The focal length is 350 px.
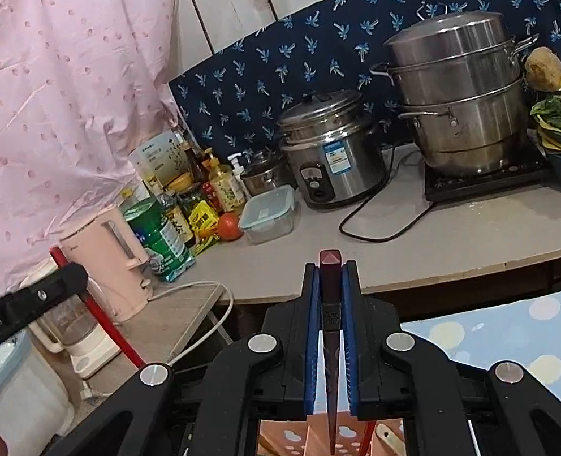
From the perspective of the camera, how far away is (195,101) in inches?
47.94

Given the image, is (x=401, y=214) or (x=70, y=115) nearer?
(x=401, y=214)

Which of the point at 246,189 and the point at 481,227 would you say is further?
the point at 246,189

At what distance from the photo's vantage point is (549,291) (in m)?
0.60

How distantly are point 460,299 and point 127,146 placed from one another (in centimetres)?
108.4

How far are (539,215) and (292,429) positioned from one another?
0.55 m

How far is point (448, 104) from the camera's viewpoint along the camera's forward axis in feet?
1.86

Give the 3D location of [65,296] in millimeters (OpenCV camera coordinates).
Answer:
(-129, 43, 179)

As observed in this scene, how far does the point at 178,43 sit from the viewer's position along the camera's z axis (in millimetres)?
1202

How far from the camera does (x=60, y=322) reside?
702 mm

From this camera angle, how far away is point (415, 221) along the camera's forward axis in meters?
0.68

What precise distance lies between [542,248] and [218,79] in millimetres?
1086

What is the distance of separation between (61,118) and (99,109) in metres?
0.16

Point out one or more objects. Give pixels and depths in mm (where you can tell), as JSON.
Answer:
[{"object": "dark maroon chopstick", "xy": [331, 386]}, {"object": "blue dotted table", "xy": [556, 352], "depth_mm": 325}]

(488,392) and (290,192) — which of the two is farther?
(290,192)

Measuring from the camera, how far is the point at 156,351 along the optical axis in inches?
24.53

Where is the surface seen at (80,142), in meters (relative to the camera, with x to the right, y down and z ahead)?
(-0.598, -0.226, 0.888)

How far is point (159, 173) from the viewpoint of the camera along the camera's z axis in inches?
45.43
